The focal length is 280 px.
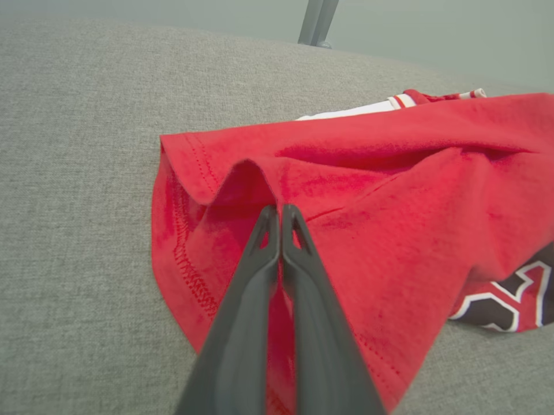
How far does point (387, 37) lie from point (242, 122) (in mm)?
620

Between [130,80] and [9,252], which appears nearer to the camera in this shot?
[9,252]

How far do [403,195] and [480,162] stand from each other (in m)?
0.05

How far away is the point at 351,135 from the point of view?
0.15 m

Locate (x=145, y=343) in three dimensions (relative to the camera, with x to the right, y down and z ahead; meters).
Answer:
(-0.052, 0.054, 0.110)

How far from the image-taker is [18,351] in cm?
9.8

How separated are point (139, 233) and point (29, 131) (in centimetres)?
9.5

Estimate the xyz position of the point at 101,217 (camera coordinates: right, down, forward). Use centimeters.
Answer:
(-8.3, 0.5, 13.2)

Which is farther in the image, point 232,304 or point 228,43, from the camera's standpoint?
point 228,43

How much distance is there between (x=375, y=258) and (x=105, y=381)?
11.5 centimetres

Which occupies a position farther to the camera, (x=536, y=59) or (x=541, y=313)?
(x=536, y=59)

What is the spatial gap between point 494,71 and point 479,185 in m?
0.88

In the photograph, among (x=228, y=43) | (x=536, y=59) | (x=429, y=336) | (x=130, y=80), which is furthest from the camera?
(x=536, y=59)

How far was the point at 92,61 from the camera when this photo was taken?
20.0 cm

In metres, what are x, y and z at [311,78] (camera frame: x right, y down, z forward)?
(0.031, -0.117, 0.253)

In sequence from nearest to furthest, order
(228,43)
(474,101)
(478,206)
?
1. (478,206)
2. (474,101)
3. (228,43)

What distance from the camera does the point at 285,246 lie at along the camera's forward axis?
8.3 cm

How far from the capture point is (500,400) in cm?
13.1

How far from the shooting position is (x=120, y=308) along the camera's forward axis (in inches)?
4.48

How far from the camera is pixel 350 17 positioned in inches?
23.04

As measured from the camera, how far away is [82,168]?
0.14 meters

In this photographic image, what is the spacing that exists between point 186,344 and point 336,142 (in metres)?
0.12

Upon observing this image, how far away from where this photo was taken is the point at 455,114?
16.7cm
